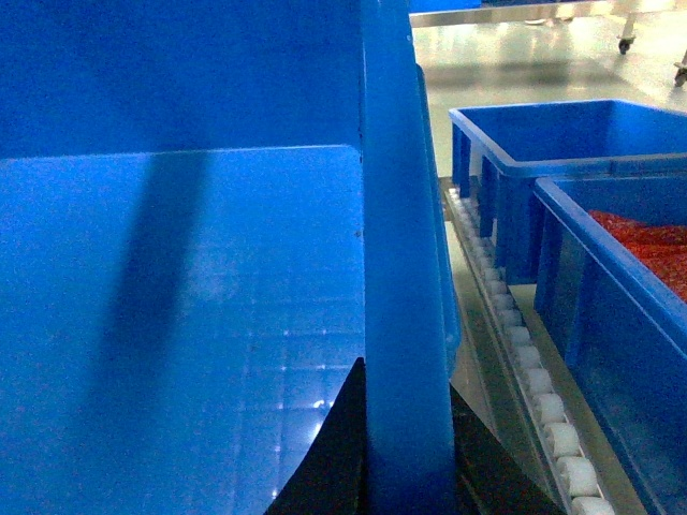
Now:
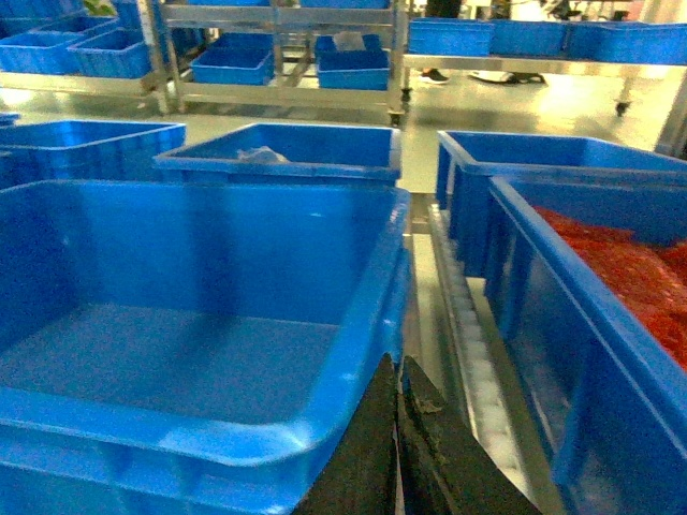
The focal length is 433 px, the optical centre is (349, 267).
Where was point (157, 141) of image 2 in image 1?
hidden
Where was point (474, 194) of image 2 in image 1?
[516, 198]
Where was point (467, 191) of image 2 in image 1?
[505, 192]
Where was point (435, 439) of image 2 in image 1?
on the gripper
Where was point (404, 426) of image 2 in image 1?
on the gripper
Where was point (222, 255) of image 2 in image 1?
hidden
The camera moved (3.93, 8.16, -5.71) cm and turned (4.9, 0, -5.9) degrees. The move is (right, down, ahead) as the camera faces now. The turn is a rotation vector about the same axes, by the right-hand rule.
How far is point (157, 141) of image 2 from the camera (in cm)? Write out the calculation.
In image 1: hidden, so can't triangulate
Depth ≈ 92.9 cm
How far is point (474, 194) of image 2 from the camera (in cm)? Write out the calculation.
In image 1: (516, 198)
Lens distortion: small
Corrected for the turn = (516, 198) rotated by (-4.9, 0, 5.9) degrees = (519, 253)
Parallax in y = 253 - 194 = 59 px
Pixels from centre = 253 - 267 = -14 px
Depth = (focal length × move down - pixels from centre × move ahead) / parallax = (433 × 8.16 - (-14) × (-5.71)) / 59 = (3533.28 - 79.94) / 59 = 3453.34 / 59 = 58.5 cm
